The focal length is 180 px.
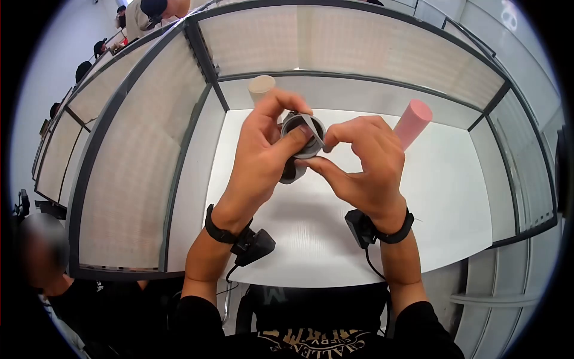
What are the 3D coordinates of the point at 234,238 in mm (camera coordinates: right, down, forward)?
(-77, 91, 232)

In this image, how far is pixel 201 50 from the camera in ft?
1.09

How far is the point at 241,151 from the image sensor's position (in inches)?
7.33

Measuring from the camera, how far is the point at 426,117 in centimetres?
29.1

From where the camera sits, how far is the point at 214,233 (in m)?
0.23

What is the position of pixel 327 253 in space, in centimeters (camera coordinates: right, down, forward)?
(8.2, 18.2, 37.5)

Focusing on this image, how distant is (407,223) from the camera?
0.698 feet

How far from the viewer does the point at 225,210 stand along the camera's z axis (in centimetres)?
20.0

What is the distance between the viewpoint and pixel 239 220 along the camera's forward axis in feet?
0.72

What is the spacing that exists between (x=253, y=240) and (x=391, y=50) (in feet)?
1.62

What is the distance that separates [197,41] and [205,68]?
81 millimetres

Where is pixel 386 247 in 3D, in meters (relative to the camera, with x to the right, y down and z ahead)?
(0.158, 0.125, 0.255)

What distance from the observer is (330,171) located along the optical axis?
191 millimetres

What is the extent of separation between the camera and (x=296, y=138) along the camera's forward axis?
0.18m

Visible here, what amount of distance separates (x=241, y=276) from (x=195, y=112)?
0.40m
